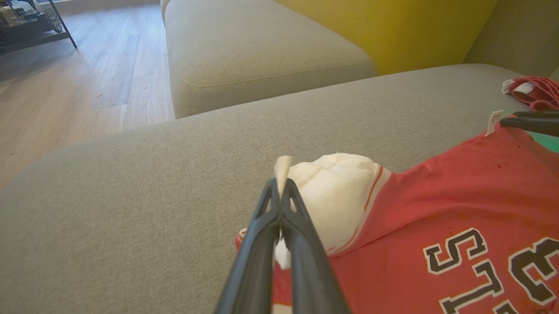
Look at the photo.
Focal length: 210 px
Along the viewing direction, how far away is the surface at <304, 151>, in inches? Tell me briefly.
The camera is separated from the surface at <304, 151> by 10.2 in.

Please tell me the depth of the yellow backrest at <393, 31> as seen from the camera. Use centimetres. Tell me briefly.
The distance from the camera to the yellow backrest at <393, 31> is 58.2 cm.

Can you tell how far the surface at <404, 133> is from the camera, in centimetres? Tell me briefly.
Measured from the camera, the surface at <404, 133> is 28.3 cm away.

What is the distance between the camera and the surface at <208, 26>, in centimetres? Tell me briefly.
The surface at <208, 26> lies at roughly 69.2 cm from the camera.

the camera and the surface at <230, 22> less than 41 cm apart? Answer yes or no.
no

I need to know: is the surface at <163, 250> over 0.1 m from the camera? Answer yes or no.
yes

